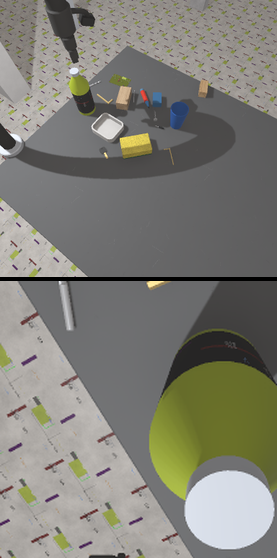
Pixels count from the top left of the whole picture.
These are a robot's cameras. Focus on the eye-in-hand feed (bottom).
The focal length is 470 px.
**Question:** For this image, determine the depth of the spot at x=79, y=405. Answer in m.
**Answer:** 1.297 m.

**Question:** The spot at x=36, y=419 — depth? Answer in m.
**Answer:** 1.326 m.

**Question:** how far away is the bottle at x=224, y=429 from the camera in this shot
Answer in m.
**Answer:** 0.178 m.

**Question:** Guess how far the spot at x=60, y=471 is from the lens. Answer in m.
**Answer:** 1.365 m.

**Question:** How far does the spot at x=202, y=505 lie from the point of view of this shot? Answer in m.
**Answer:** 0.154 m.

**Question:** Please compute the straight-line distance between the bottle at x=224, y=429 and the spot at x=159, y=389. Answer in m.
**Answer:** 0.187 m.

**Question:** How much is the distance from the spot at x=36, y=419 to the spot at x=202, y=505? Answer in m.
**Answer:** 1.209 m.

